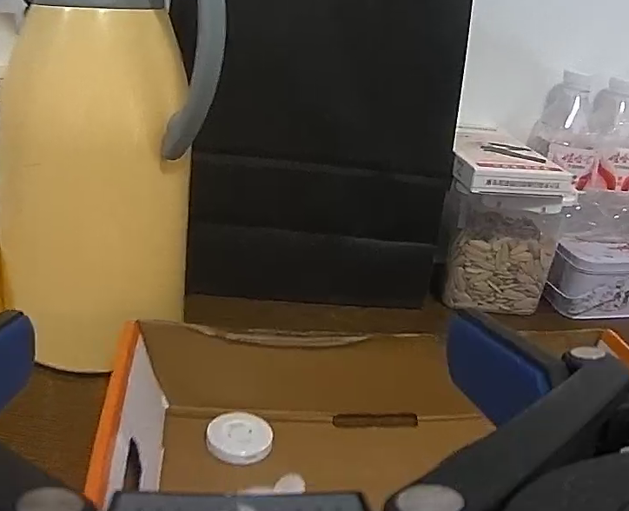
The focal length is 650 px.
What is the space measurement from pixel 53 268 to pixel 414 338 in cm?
23.6

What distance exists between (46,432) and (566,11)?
615 millimetres

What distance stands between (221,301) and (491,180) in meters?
0.252

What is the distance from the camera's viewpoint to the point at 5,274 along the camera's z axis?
0.418 m

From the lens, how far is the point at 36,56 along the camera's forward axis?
1.181 ft

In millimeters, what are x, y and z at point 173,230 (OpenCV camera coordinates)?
(-95, -16, 433)

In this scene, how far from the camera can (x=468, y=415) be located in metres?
0.442

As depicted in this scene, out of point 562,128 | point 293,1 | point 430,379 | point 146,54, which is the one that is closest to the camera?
point 146,54

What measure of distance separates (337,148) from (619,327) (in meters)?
0.334

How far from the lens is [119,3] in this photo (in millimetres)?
363

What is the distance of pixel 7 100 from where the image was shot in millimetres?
373

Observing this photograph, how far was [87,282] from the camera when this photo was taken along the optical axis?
1.334ft

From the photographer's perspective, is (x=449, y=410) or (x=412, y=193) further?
(x=412, y=193)

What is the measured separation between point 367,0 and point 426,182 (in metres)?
0.161

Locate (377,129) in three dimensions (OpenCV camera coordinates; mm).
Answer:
(53, -104, 535)

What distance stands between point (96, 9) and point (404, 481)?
1.126 feet

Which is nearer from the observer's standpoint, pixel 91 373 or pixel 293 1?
pixel 91 373

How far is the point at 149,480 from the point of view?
1.085ft

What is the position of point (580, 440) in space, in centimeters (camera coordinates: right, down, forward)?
(3.7, 2.7, 8.3)

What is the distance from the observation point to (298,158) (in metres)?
0.542

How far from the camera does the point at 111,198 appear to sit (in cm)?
39.1

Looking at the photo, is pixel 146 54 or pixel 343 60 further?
pixel 343 60

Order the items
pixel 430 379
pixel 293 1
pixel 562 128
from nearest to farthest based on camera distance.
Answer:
pixel 430 379 → pixel 293 1 → pixel 562 128
